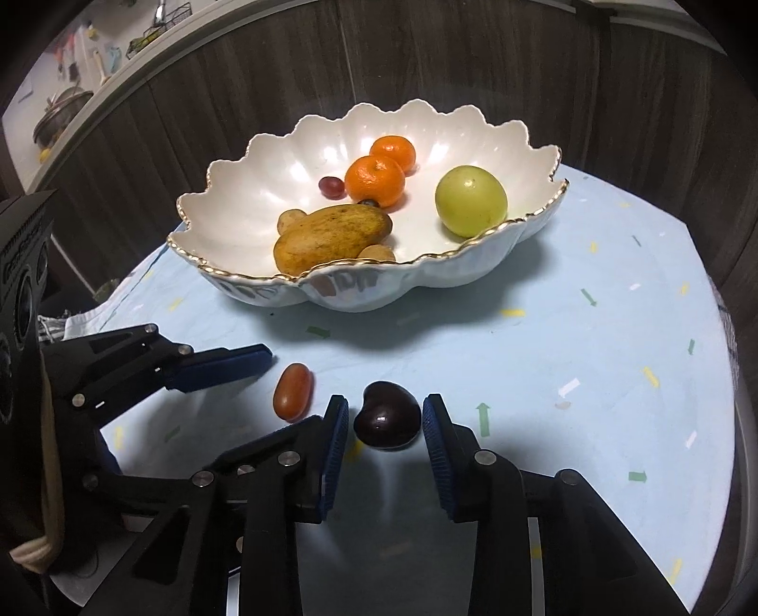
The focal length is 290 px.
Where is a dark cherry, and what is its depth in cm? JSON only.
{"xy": [388, 421], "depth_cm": 11.0}
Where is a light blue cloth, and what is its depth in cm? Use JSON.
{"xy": [592, 332], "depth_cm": 13.9}
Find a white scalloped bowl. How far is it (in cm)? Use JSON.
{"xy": [237, 223], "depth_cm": 21.4}
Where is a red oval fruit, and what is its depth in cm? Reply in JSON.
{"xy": [293, 391], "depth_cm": 13.2}
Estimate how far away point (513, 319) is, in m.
0.154
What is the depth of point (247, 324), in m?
0.178
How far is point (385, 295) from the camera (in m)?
0.121
